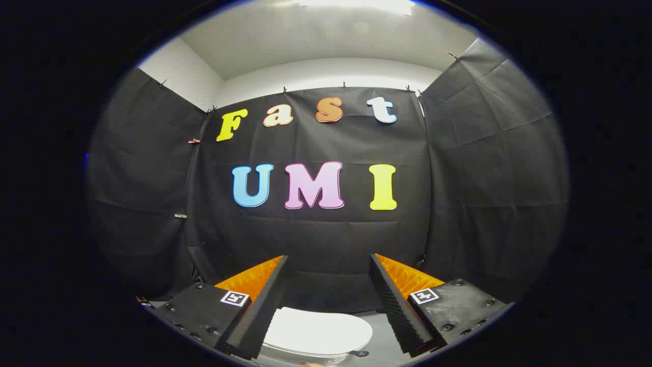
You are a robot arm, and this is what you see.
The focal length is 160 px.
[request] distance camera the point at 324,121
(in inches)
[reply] The depth is 41.0 inches.
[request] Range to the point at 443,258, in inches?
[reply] It's 27.1 inches away.
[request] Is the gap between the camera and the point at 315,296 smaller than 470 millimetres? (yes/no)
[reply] no
